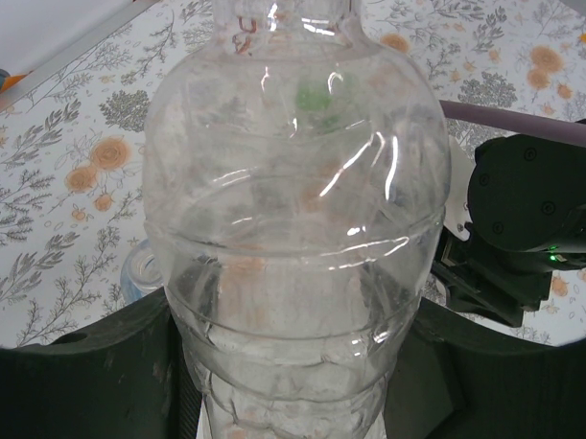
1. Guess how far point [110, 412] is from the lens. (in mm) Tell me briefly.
60mm, roughly.
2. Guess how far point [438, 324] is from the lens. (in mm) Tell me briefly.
85mm, roughly.
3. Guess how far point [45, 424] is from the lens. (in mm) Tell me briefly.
44mm, roughly.
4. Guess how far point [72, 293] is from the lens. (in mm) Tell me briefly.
358mm, roughly.
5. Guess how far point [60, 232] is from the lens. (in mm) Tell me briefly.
377mm, roughly.
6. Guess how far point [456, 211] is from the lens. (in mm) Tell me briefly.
283mm, roughly.
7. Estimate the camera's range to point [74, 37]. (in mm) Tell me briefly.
Roughly 473mm from the viewpoint.
